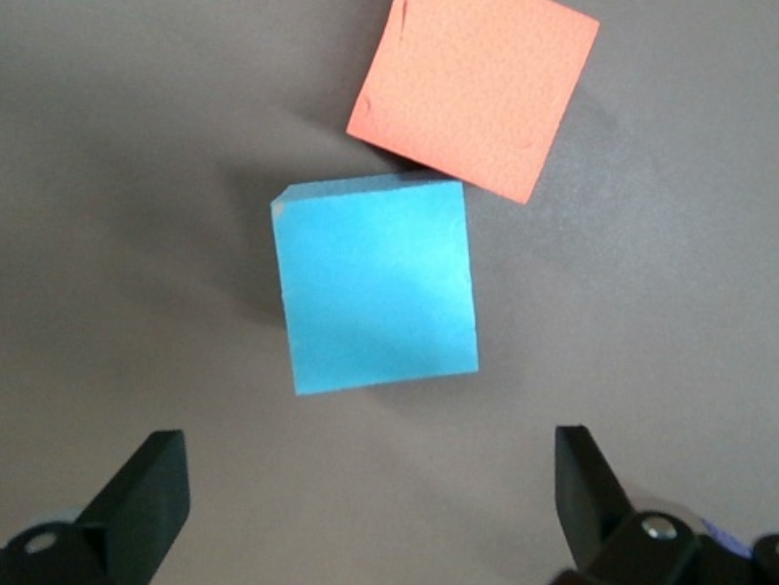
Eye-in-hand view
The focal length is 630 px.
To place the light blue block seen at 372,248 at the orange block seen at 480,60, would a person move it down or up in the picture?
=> up
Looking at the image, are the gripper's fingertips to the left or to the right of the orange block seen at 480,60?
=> left
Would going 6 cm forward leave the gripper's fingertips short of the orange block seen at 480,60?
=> no
